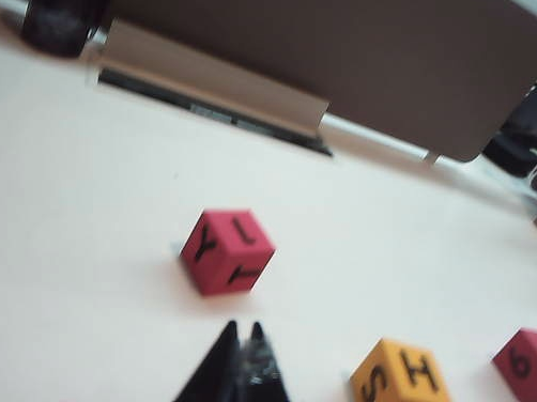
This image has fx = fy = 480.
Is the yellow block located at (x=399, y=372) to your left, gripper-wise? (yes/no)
No.
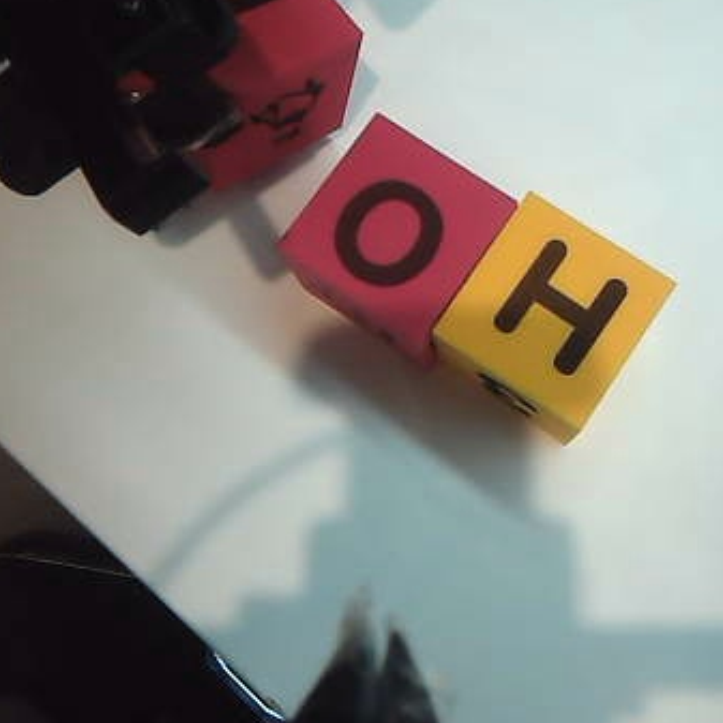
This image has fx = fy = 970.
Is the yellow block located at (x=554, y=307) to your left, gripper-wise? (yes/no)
No.
